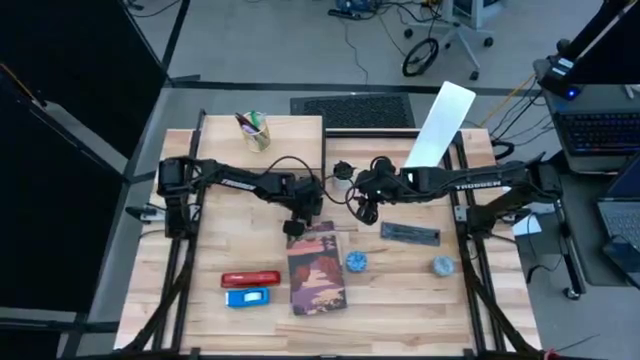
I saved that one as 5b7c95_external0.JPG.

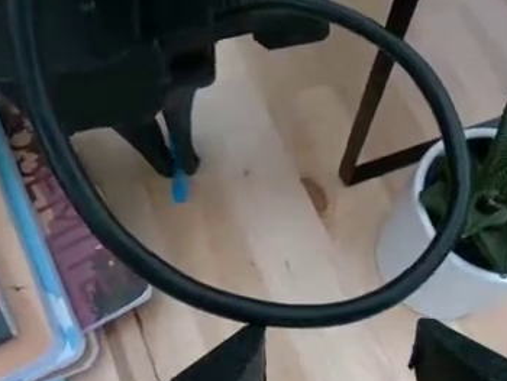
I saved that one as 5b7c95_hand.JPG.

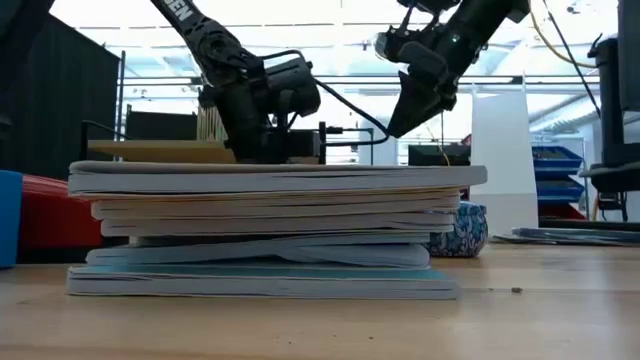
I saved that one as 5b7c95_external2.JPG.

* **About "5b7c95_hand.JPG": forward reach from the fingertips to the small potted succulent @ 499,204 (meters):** 0.08
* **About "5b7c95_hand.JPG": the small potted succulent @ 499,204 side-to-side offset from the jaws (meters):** 0.07 to the right
